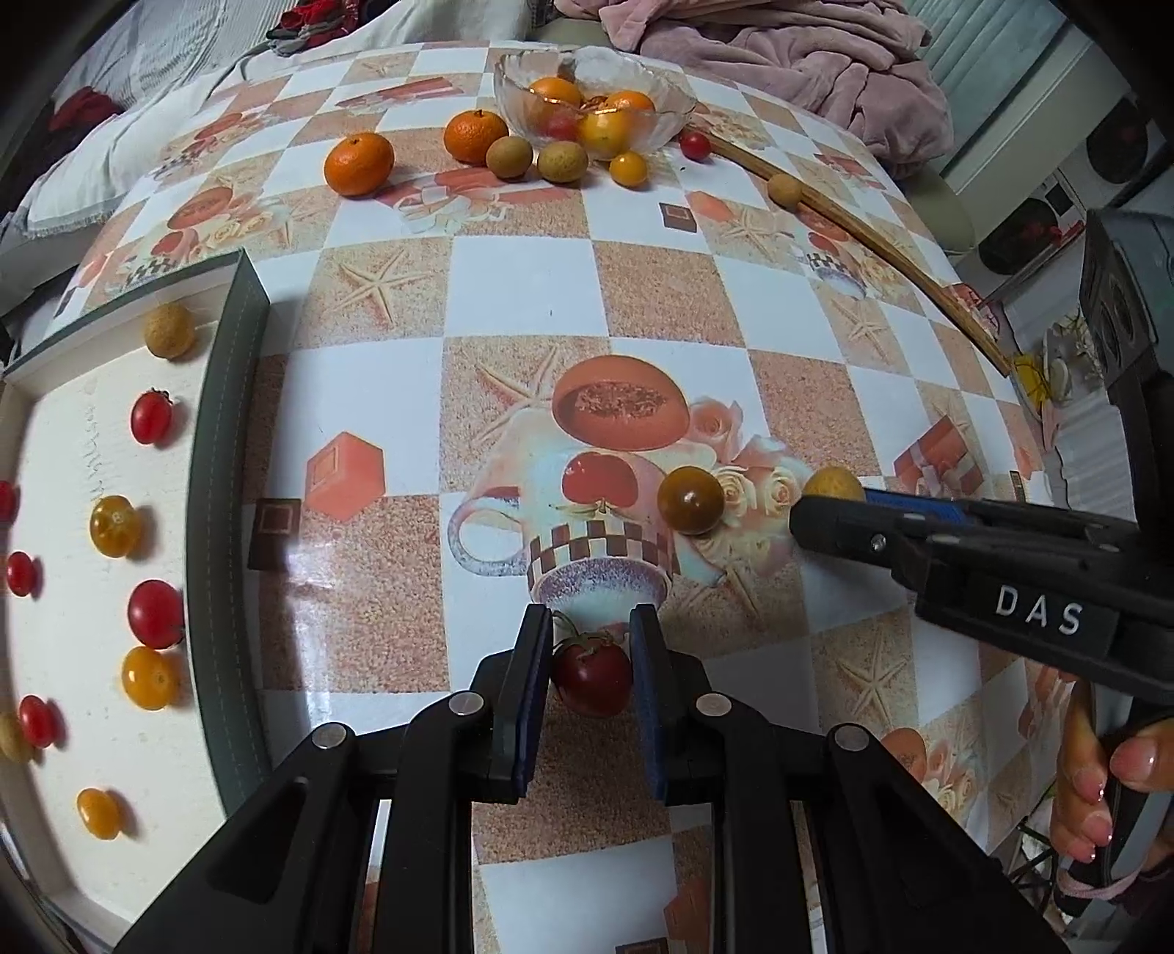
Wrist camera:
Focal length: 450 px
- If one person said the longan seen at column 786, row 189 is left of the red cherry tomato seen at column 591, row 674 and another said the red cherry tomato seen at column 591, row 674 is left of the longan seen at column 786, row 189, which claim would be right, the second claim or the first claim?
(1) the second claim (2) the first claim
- 1
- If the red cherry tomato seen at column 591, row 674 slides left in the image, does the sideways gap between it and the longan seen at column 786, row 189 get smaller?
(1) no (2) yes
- 1
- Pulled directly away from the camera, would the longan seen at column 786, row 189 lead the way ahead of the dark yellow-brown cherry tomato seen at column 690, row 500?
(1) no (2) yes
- 2
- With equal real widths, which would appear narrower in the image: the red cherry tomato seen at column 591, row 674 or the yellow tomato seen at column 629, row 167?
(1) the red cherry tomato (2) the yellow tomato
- 2
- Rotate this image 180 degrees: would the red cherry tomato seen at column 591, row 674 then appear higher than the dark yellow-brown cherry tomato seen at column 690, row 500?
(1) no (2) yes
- 2
